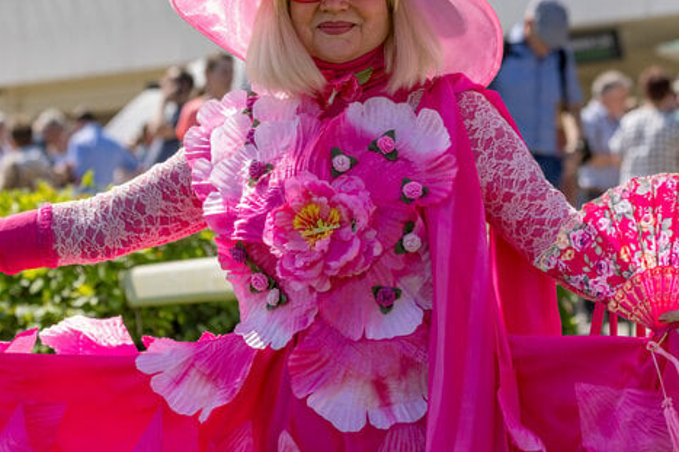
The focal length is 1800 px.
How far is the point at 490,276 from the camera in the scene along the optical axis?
10.7ft

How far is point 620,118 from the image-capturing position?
11.3 meters

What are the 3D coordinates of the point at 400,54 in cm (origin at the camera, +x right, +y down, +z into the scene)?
(11, -32, 340)

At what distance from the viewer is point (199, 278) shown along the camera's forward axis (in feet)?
14.9

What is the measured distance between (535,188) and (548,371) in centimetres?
34

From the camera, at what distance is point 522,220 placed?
3.34 metres

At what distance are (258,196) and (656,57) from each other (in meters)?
16.3

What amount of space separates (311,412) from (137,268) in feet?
5.01

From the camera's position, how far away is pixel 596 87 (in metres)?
11.6

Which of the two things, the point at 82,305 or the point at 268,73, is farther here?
the point at 82,305

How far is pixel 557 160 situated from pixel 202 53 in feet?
45.2

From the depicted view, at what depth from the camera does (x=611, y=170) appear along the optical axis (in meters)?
11.2

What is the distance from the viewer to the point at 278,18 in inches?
135

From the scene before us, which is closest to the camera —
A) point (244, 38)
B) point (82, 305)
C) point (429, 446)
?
point (429, 446)

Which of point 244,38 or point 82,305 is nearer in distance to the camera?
point 244,38

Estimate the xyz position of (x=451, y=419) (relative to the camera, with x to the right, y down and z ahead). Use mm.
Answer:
(188, 327, 3092)

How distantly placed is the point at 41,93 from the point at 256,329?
22077mm

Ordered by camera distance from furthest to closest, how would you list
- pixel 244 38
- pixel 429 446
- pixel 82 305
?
pixel 82 305 > pixel 244 38 > pixel 429 446

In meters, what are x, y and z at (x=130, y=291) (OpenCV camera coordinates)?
(-0.54, 0.17, 4.68)

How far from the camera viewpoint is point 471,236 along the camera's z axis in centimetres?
325

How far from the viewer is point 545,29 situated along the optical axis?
27.1 feet

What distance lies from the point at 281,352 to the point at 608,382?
0.60 metres
